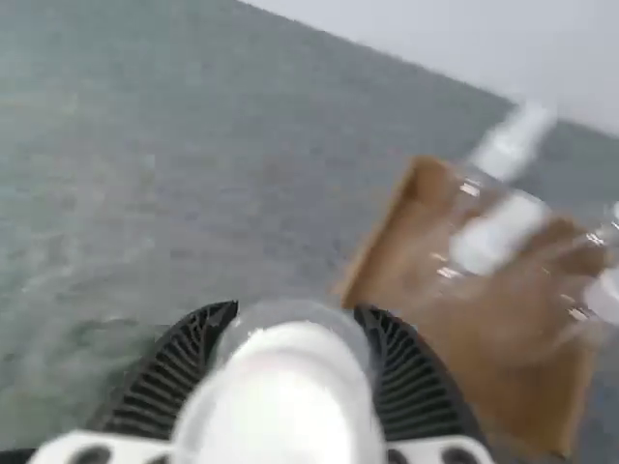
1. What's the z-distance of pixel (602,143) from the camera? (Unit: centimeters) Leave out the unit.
47.7
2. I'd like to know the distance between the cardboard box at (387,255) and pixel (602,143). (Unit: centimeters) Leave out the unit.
30.1
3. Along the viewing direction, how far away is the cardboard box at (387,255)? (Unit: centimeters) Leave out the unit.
36.1
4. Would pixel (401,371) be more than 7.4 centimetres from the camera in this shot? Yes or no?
yes
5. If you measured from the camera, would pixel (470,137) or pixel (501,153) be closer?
pixel (501,153)
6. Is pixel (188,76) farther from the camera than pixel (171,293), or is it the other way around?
pixel (188,76)
